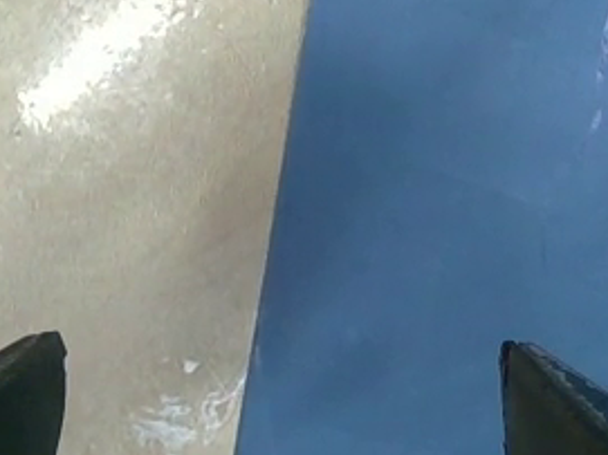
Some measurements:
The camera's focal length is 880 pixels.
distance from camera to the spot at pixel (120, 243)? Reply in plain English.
I'd estimate 21.4 centimetres.

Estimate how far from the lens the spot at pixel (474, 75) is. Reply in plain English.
Roughly 20.1 centimetres.

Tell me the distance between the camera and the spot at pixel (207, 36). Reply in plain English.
I'd estimate 20.0 centimetres.

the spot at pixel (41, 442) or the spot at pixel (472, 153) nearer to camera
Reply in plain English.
the spot at pixel (41, 442)

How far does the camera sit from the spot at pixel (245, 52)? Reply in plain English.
That's 20.1 centimetres.

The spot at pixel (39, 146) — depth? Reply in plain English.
It's about 20.8 centimetres away.

